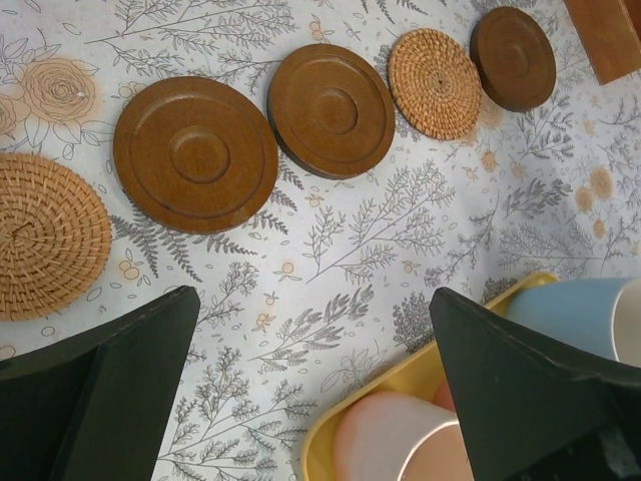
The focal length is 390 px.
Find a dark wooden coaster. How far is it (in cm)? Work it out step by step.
Pixel: (196, 150)
Edge pixels: (114, 154), (276, 154)
Span in pixels = 276 - 114 = 162 px
Actual span: about 10.6 cm
Depth = focal length * actual span / span in pixels = 390 * 10.6 / 162 = 25.5 cm
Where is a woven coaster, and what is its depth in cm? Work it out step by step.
Pixel: (54, 219)
Edge pixels: (55, 162), (55, 310)
Span in pixels = 310 - 162 = 148 px
Actual span: about 8.8 cm
Depth = focal length * actual span / span in pixels = 390 * 8.8 / 148 = 23.2 cm
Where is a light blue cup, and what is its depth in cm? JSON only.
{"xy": [591, 315], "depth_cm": 28.3}
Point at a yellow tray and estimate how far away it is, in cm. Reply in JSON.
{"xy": [419, 375], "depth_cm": 32.1}
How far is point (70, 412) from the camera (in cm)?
7.6
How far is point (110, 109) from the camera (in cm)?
25.4
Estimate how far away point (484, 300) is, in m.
0.36
